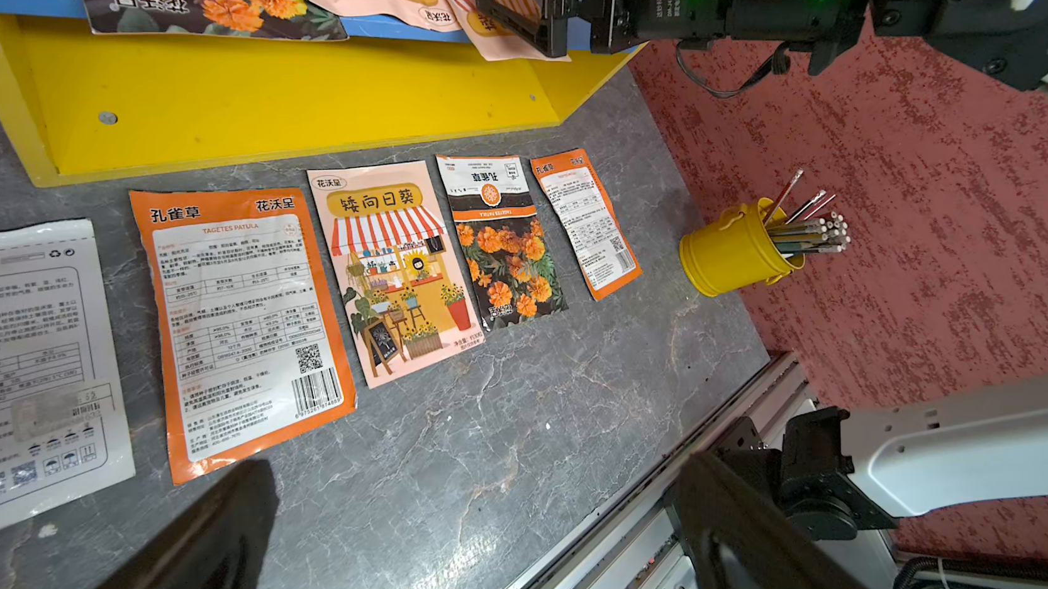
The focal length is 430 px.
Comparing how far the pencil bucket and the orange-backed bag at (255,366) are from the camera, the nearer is the orange-backed bag.
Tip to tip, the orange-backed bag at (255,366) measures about 16.8 cm.
